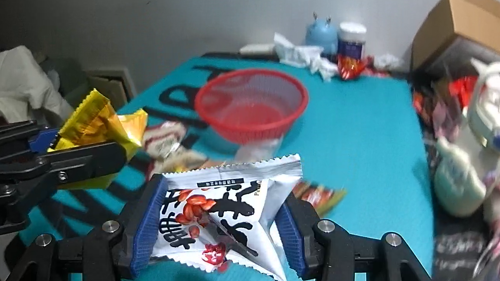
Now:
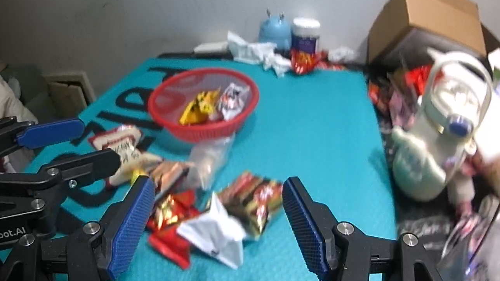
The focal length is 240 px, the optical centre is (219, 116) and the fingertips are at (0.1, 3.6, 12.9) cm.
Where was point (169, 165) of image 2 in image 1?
[213, 165]
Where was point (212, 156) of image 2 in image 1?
[257, 157]
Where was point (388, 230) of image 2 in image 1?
[426, 243]
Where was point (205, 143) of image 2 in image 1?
[252, 144]
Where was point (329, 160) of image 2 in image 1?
[374, 168]
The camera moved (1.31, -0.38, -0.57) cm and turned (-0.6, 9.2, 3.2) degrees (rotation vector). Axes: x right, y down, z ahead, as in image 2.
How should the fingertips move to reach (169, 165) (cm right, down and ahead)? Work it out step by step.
Same point in image 1: (213, 165)
Lens distortion: small
Without the rotation = (213, 165) rotated by (0.6, -9.2, -3.2) degrees = (177, 165)
Shift in x = 177 - 169 = 8 px, too small to triangulate
Estimated depth ≈ 29.4 cm
Right of the camera ≈ -6.2 cm
Down from the camera ≈ 6.2 cm
From the fingertips = (right, down, depth) - fingertips = (-6.2, 6.2, 29.4) - (0.1, 3.6, 12.9) = (-6.3, 2.6, 16.5) cm
Between the fingers? no
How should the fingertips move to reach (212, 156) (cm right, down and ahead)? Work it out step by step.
Same point in image 1: (257, 157)
Lens distortion: small
Without the rotation = (257, 157) rotated by (0.6, -9.2, -3.2) degrees = (220, 153)
Shift in x = 220 - 212 = 8 px, too small to triangulate
Estimated depth ≈ 30.1 cm
Right of the camera = (x - centre x) · depth / focal length = (212 - 219) · 30.1 / 240 = -0.9 cm
Down from the camera = (y - centre y) · depth / focal length = (156 - 116) · 30.1 / 240 = 5.0 cm
From the fingertips = (right, down, depth) - fingertips = (-0.9, 5.0, 30.1) - (0.1, 3.6, 12.9) = (-1.0, 1.4, 17.2) cm
Between the fingers? no
